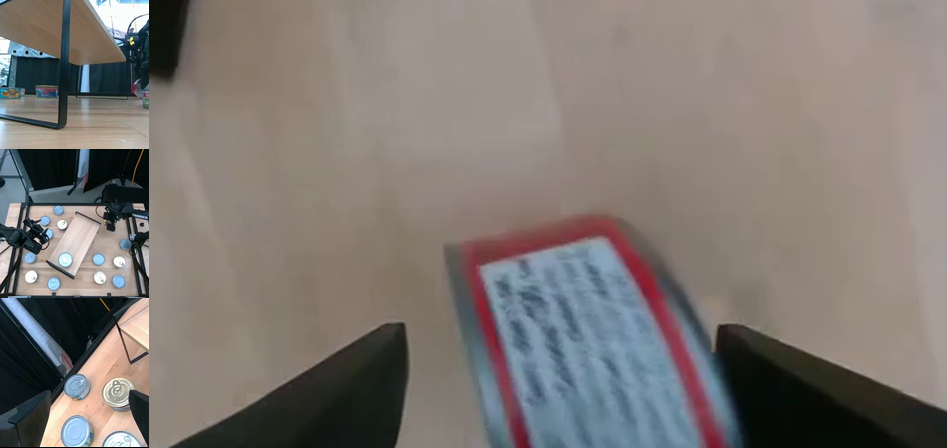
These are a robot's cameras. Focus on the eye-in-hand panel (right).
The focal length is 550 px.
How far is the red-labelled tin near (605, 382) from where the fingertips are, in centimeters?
Approx. 3.3cm.
